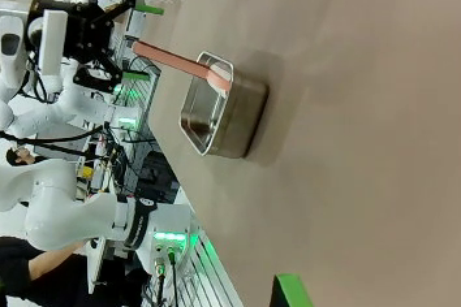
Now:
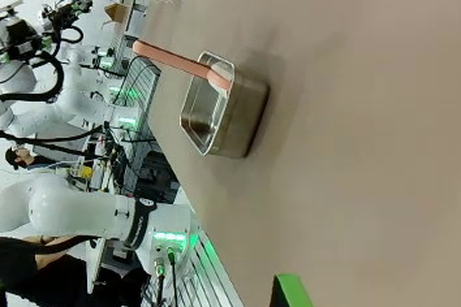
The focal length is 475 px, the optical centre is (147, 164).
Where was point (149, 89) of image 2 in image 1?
[149, 89]
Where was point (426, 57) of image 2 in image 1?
[425, 57]
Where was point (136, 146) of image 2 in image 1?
[136, 146]
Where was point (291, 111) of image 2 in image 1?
[290, 110]
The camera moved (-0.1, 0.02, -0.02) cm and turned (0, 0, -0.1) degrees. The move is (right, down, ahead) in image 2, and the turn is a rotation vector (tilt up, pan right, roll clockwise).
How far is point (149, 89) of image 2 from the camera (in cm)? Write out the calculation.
Same point in image 1: (149, 89)
Lens distortion: small
Corrected for the turn = (149, 89) rotated by (0, 0, 0.1) degrees = (149, 89)
Parallax in x = 149 − 149 = 0 px, too small to triangulate
Depth ≈ 224.4 cm
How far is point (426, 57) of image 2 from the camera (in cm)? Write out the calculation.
Same point in image 1: (425, 57)
Lens distortion: too large to triangulate
Depth ≈ 32.6 cm
